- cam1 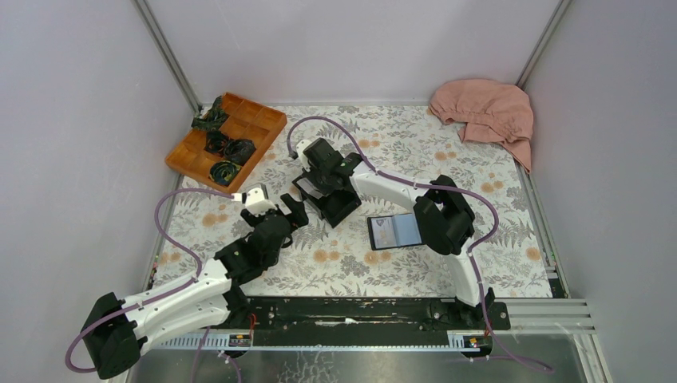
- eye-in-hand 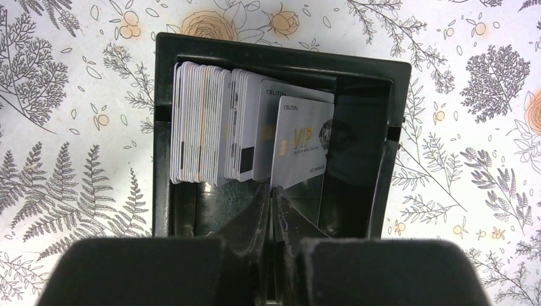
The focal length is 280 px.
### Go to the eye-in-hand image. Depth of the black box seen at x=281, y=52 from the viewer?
12.4 centimeters

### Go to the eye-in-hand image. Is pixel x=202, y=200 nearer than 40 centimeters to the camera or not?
yep

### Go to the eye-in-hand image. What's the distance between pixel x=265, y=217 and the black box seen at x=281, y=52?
7.4 centimeters

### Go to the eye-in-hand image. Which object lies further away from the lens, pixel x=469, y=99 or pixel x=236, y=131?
pixel x=469, y=99

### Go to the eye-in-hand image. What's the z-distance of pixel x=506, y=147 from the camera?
23.8 centimeters

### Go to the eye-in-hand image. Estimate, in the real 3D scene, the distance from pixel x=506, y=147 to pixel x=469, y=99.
5.8 centimeters

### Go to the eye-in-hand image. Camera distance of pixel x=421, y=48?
21.1 centimeters

